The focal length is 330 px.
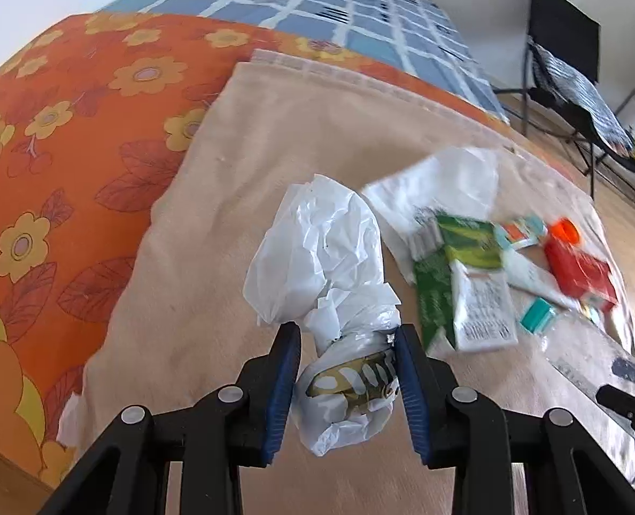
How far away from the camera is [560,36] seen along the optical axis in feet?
3.167

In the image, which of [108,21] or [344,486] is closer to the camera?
[344,486]

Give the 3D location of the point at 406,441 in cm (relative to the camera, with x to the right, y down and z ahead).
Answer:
(5.8, 12.7, 19.4)

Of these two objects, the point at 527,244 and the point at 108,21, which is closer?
the point at 527,244

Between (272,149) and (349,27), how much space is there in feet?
1.819

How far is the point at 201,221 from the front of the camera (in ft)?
0.774

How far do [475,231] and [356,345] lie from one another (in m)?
0.185

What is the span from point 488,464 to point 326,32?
730 mm

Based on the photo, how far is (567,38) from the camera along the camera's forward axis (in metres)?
0.967

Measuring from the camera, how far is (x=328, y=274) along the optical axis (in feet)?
0.337

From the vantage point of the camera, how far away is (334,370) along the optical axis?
99 mm

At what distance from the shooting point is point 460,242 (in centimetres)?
23.2

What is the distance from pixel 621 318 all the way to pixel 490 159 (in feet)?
1.188

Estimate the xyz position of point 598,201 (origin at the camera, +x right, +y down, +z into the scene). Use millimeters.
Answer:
(1482, -289, 1255)

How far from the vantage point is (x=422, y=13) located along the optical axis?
0.972 meters

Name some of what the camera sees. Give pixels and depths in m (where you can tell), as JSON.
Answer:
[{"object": "crumpled white plastic bag", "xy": [323, 254], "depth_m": 0.103}, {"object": "orange flowered cover", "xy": [23, 152]}, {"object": "beige towel", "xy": [291, 136], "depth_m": 0.305}]

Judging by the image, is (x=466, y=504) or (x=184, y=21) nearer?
(x=466, y=504)

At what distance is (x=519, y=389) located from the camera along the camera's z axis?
0.233m
